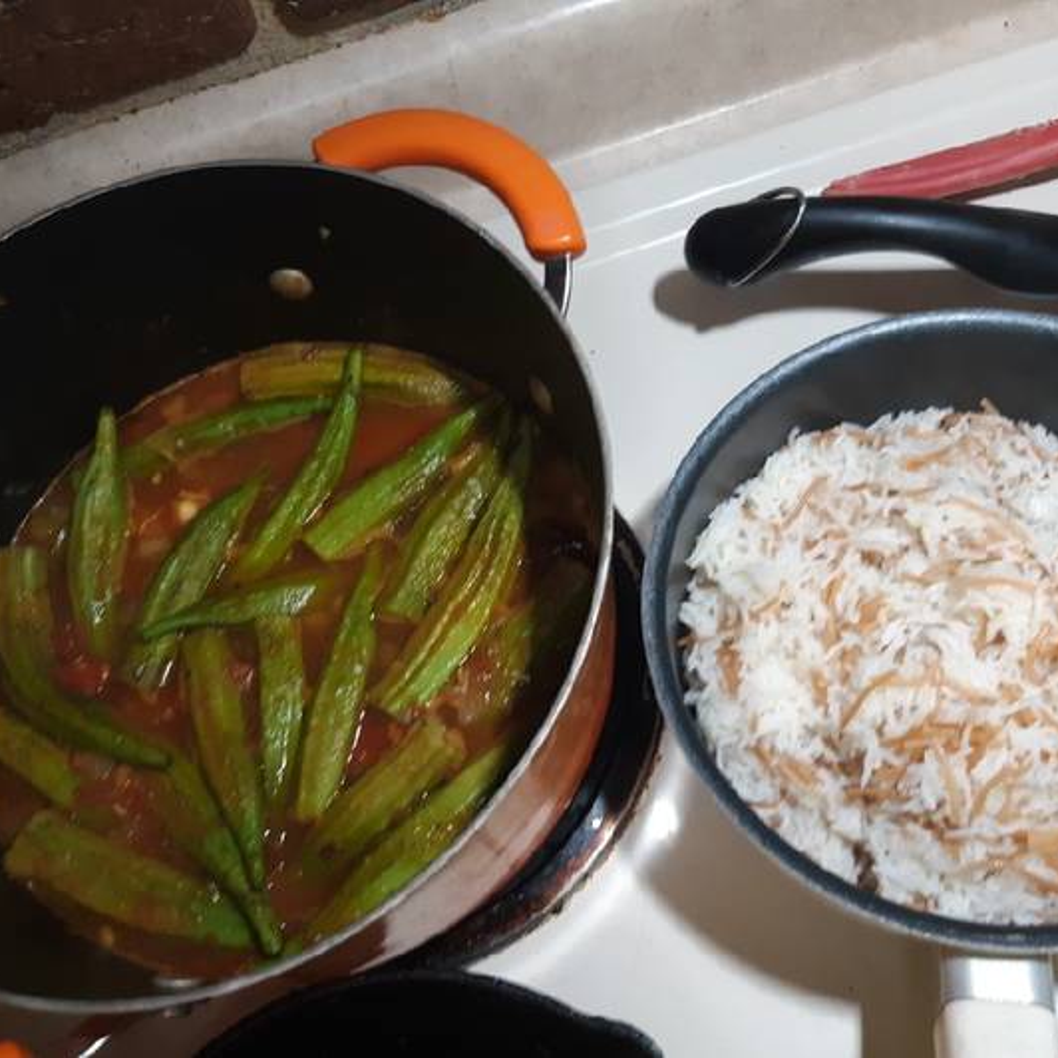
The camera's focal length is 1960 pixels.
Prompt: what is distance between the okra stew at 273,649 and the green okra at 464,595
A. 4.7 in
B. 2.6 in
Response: B.

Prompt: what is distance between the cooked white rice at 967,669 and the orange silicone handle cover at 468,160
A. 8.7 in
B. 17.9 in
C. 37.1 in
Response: A.

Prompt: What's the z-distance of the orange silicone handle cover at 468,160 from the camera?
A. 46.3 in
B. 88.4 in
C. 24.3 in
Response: C.

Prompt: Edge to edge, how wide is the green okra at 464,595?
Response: 0.7 in

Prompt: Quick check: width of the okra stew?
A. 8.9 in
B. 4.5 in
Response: A.

